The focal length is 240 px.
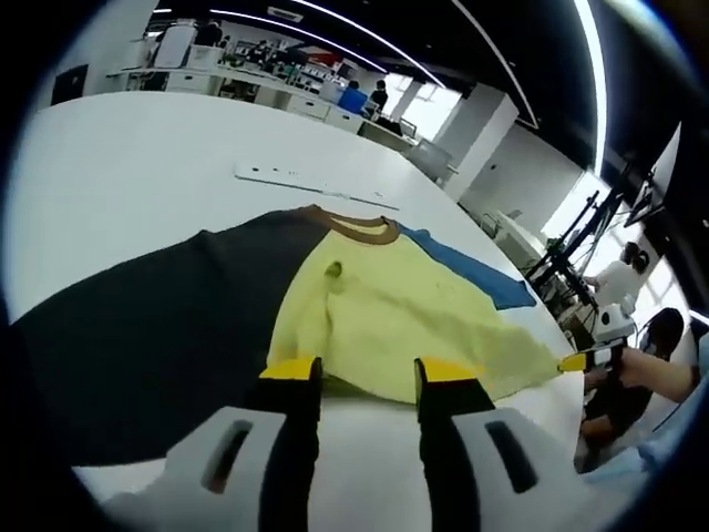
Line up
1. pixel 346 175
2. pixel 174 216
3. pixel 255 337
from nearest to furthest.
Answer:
pixel 255 337 < pixel 174 216 < pixel 346 175

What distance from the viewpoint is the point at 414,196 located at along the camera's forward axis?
0.554 meters

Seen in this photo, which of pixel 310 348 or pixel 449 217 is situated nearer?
pixel 310 348

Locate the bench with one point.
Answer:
(122, 166)

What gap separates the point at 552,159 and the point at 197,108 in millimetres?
5285

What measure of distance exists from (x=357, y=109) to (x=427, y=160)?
1016 millimetres

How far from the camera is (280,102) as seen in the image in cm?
181.2

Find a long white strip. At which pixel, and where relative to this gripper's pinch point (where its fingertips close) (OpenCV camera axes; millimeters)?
(305,183), offset (-85, -160, 191)

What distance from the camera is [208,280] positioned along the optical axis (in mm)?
134

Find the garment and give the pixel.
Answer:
(377, 316)

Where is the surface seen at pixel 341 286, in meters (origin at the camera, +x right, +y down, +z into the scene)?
(-0.020, 0.022, 0.195)

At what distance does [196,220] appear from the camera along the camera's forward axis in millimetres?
167

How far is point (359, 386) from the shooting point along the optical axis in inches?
5.31

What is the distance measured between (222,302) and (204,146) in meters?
0.281

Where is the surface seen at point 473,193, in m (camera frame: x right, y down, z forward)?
(2.340, -1.451, 4.561)

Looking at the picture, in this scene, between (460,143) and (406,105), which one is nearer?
(460,143)

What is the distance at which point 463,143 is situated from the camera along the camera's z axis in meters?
3.574

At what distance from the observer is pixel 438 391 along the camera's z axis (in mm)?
74

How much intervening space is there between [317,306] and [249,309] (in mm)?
50

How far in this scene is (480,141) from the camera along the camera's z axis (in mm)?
3421
